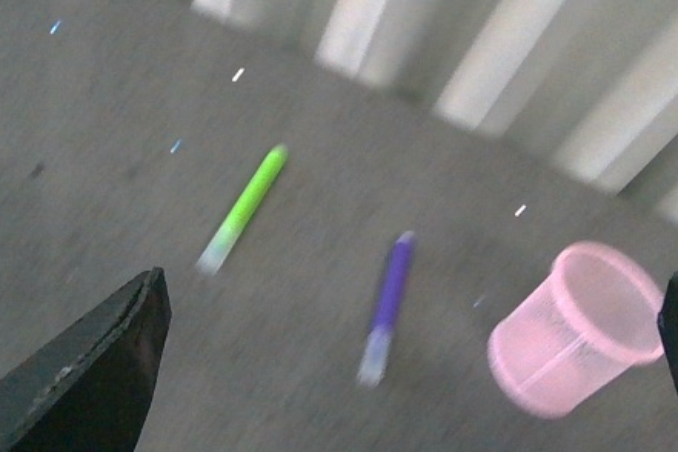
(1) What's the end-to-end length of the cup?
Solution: Estimated 13.0 cm.
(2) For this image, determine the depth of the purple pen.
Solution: Close to 45.1 cm.
